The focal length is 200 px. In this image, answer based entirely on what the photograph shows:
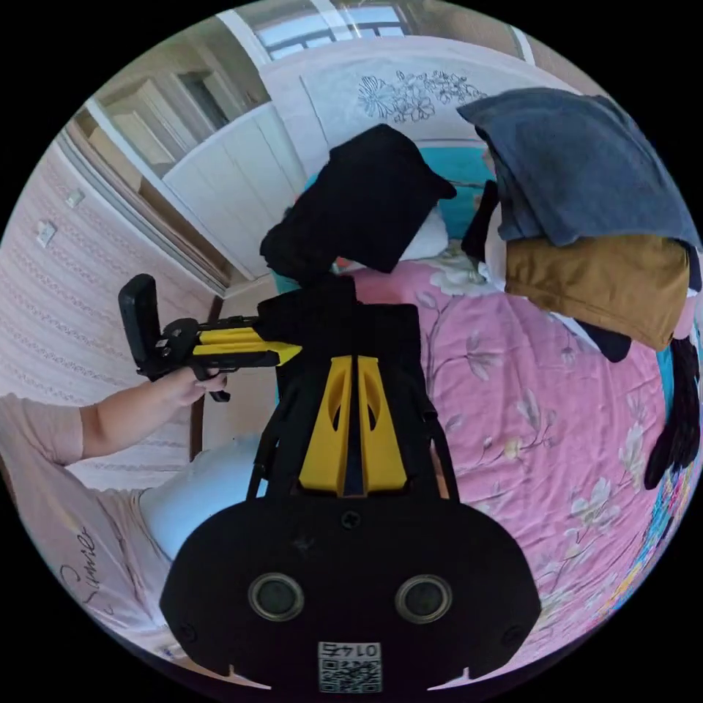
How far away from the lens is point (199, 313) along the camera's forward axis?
1.194 metres

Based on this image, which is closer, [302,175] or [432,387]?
[432,387]

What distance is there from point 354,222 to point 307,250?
0.091 m

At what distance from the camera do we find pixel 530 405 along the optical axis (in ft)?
0.702

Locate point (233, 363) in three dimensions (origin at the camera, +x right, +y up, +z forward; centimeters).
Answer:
(-11.9, -0.6, 18.4)

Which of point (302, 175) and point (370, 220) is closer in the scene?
point (370, 220)

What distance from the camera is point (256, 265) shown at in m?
1.215

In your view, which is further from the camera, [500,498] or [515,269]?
[500,498]

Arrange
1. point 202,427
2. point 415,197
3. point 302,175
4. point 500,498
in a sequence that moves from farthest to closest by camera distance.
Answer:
1. point 202,427
2. point 302,175
3. point 415,197
4. point 500,498

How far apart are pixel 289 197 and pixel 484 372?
1.082 m

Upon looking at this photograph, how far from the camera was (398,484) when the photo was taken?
57mm

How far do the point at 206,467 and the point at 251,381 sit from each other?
840 millimetres

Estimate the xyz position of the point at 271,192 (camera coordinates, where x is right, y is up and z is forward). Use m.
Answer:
(-0.390, 0.794, 0.750)

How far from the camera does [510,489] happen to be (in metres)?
0.189

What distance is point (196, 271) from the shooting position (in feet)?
3.803

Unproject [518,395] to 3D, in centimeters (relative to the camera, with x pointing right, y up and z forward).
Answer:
(22.9, -5.1, 22.5)

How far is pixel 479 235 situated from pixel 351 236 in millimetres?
185

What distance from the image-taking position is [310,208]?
0.302 m

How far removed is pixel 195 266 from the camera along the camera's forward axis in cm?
114.6

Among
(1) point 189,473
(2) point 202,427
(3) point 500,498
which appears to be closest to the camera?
(3) point 500,498

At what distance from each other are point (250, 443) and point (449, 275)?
1.580 ft

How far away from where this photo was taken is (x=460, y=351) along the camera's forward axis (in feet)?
0.877

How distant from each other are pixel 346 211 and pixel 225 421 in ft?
4.076
